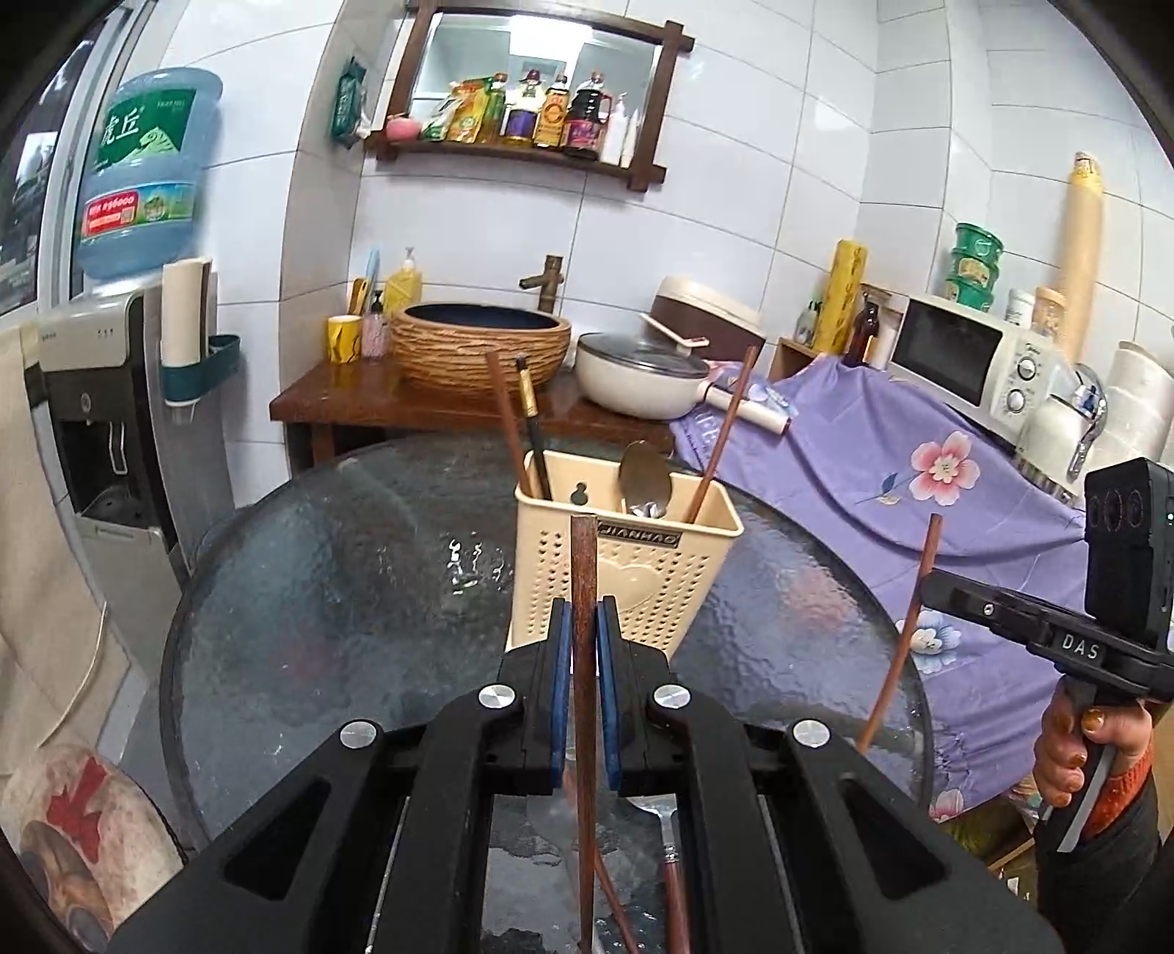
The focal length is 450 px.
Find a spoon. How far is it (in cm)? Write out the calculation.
Location: (646, 481)
Opposite edges: (620, 483), (671, 477)
Span in pixels = √((671 − 620)² + (483 − 477)²) = 51 px
True span ≈ 3.7 cm
Depth = focal length × true span ÷ span in pixels = 450 × 3.7 ÷ 51 = 32.6 cm
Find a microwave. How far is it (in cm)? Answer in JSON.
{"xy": [939, 359], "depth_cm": 79.8}
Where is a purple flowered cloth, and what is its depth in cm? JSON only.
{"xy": [874, 455], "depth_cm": 85.2}
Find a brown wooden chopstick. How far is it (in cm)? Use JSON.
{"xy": [491, 356], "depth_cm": 22.5}
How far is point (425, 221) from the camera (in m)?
0.964
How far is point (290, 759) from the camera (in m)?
0.215
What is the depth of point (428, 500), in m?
0.523
